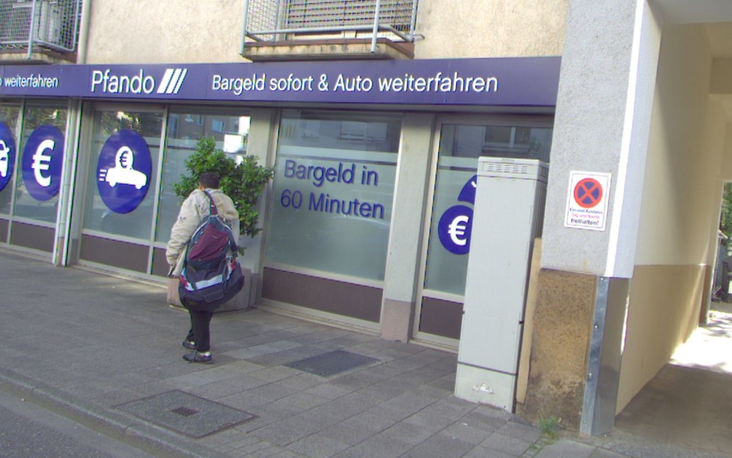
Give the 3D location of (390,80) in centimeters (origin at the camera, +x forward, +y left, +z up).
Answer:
(656, -27, 146)

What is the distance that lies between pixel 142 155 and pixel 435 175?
4732 millimetres

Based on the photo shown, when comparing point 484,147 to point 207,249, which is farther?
point 484,147

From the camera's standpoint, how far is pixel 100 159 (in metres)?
9.95

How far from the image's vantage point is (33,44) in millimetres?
9851

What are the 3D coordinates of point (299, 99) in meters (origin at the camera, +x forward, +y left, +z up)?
(7.20, 0.72, 1.38)

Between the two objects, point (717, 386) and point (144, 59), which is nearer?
point (717, 386)

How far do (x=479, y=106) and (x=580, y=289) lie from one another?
7.60ft

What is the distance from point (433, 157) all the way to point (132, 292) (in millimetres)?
4410

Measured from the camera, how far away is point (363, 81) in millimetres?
6737

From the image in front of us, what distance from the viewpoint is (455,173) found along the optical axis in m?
6.78

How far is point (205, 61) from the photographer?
8.71m

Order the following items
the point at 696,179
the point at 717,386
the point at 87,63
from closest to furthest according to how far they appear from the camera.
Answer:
1. the point at 717,386
2. the point at 696,179
3. the point at 87,63

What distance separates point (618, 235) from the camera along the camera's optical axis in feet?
14.4

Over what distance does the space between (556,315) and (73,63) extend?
857cm

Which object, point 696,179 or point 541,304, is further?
point 696,179

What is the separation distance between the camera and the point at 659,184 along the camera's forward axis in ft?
18.7

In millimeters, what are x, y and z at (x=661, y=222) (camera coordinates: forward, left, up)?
(6035, -2914, 66)

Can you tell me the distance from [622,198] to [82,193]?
836 cm

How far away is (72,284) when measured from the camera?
28.7 ft

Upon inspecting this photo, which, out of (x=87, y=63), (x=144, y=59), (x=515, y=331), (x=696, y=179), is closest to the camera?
(x=515, y=331)

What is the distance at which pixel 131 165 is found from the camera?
9.61 m

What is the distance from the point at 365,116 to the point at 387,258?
1974 mm
